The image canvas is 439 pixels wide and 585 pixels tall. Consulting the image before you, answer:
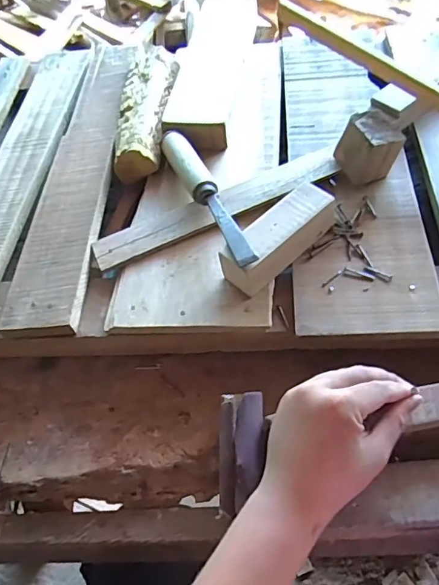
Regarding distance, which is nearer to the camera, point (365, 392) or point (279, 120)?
point (365, 392)

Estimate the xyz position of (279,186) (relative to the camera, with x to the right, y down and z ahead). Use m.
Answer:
(0.063, -0.111, 0.516)

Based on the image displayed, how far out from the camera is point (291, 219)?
44.5cm

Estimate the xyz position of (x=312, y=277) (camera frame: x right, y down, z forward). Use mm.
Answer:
(86, -13, 448)

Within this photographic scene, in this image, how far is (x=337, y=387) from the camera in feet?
1.14

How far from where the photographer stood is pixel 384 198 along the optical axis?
499 millimetres

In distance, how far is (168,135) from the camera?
555 mm

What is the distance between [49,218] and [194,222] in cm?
15.7

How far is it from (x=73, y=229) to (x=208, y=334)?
188 mm

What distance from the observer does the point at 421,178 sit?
533mm

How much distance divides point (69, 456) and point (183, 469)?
0.10 meters

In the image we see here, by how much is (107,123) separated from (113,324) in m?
0.28

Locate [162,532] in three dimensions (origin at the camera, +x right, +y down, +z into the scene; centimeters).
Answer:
(-4.8, 20.5, 40.7)

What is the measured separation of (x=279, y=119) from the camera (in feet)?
1.98

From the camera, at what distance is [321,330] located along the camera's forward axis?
0.42m

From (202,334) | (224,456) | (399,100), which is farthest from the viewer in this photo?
(399,100)

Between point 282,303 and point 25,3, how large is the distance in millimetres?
1674

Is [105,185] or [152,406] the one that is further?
[105,185]

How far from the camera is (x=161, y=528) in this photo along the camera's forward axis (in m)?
0.41

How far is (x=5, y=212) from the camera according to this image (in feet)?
1.80

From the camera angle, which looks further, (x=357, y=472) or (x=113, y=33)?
(x=113, y=33)

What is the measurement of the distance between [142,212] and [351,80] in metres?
0.32

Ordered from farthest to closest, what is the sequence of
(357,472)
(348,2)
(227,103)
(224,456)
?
(348,2), (227,103), (224,456), (357,472)
